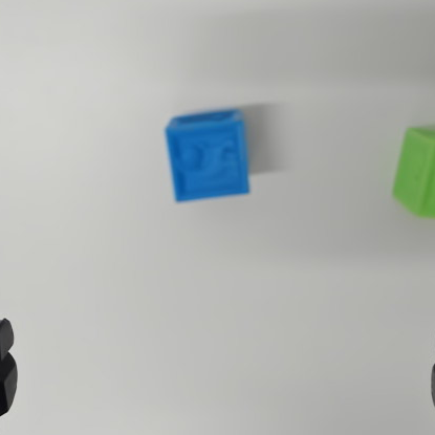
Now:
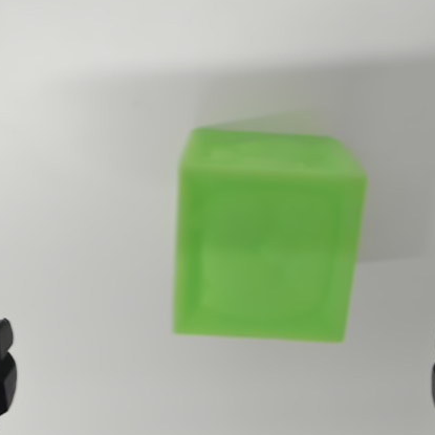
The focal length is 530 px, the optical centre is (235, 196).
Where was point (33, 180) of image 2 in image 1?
[325, 149]
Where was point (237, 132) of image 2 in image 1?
[429, 130]
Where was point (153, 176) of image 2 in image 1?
[383, 150]
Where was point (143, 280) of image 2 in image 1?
[368, 202]
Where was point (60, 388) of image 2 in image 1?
[316, 257]
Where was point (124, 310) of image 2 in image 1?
[356, 217]
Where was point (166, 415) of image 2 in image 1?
[367, 275]
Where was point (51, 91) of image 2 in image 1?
[343, 107]
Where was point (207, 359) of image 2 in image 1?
[393, 245]
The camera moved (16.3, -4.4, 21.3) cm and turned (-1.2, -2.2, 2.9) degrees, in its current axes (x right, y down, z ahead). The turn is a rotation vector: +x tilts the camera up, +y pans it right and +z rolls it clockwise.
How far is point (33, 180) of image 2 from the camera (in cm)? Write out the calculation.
In image 1: (325, 149)
Lens distortion: small
With the camera's turn undone = (325, 149) rotated by (1.2, 2.2, -2.9) degrees = (343, 132)
Shift in x = 343 - 33 = 310 px
Pixels from centre = 343 - 235 = 108 px
Depth = (focal length * move right - pixels from centre * move ahead) / shift = (530 * 16.3 - 108 * 21.3) / 310 = (8639 - 2300.4) / 310 = 6338.6 / 310 = 20.4 cm
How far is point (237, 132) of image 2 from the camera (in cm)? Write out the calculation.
In image 1: (429, 130)
Lens distortion: small
With the camera's turn undone = (429, 130) rotated by (1.2, 2.2, -2.9) degrees = (449, 107)
Shift in x = 449 - 237 = 212 px
Pixels from centre = 449 - 235 = 214 px
Depth = (focal length * move right - pixels from centre * move ahead) / shift = (530 * 16.3 - 214 * 21.3) / 212 = (8639 - 4558.2) / 212 = 4080.8 / 212 = 19.2 cm
